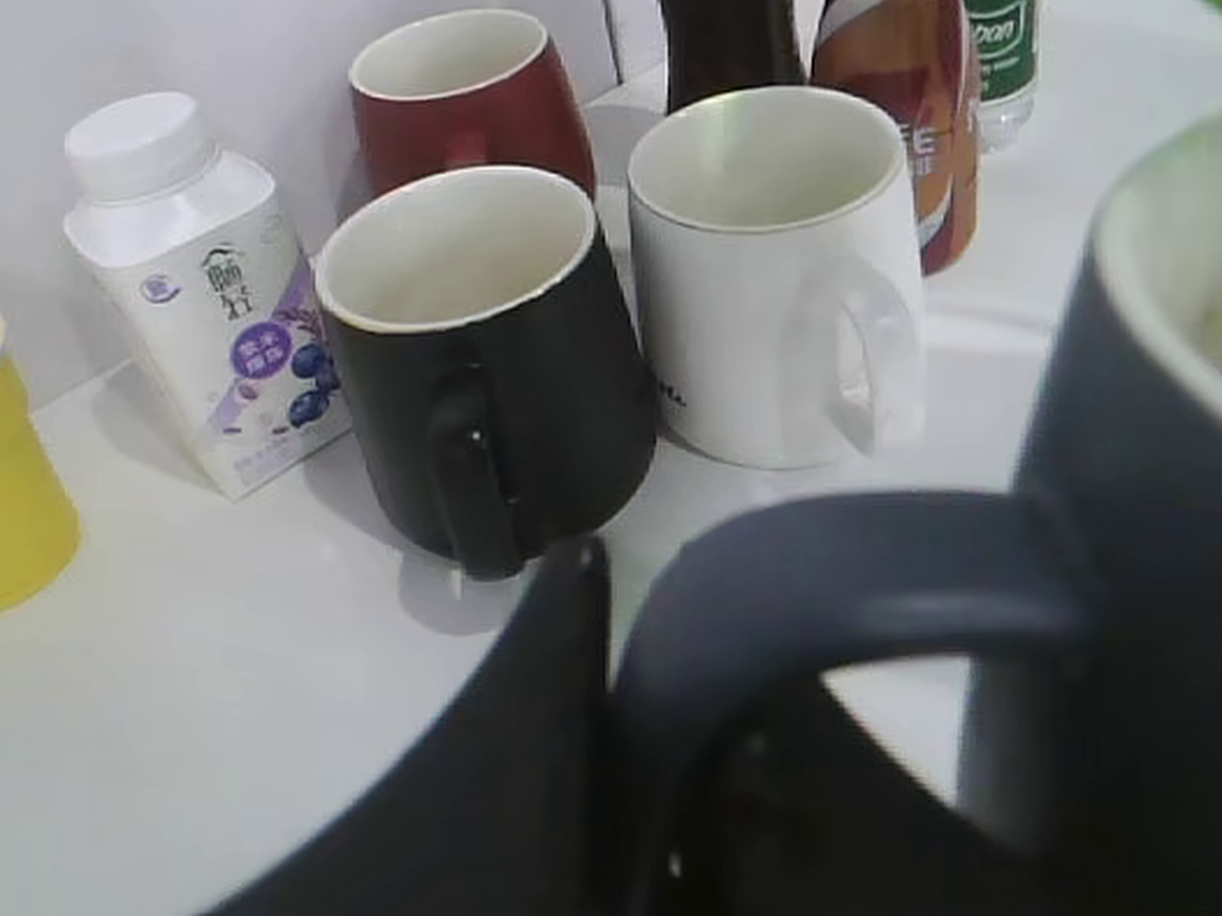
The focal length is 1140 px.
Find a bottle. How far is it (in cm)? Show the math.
Pixel: (182, 230)
Edge pixels: (114, 106), (305, 456)
Apparent size = sqrt((305 - 114)^2 + (456 - 106)^2) = 399 px
Physical size ≈ 12.8 cm
Distance = focal length * physical size / apparent size = 1140 * 12.8 / 399 = 36.6 cm
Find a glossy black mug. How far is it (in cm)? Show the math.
Pixel: (497, 381)
Edge pixels: (352, 415), (630, 324)
Apparent size = sqrt((630 - 352)^2 + (415 - 324)^2) = 293 px
Physical size ≈ 8.4 cm
Distance = focal length * physical size / apparent size = 1140 * 8.4 / 293 = 32.7 cm
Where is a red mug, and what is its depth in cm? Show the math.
Pixel: (502, 70)
Edge pixels: (356, 103), (574, 101)
Apparent size = sqrt((574 - 356)^2 + (103 - 101)^2) = 218 px
Physical size ≈ 8.3 cm
Distance = focal length * physical size / apparent size = 1140 * 8.3 / 218 = 43.4 cm
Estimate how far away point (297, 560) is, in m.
0.36
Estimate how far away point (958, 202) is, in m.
0.41
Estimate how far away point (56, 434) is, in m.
0.43
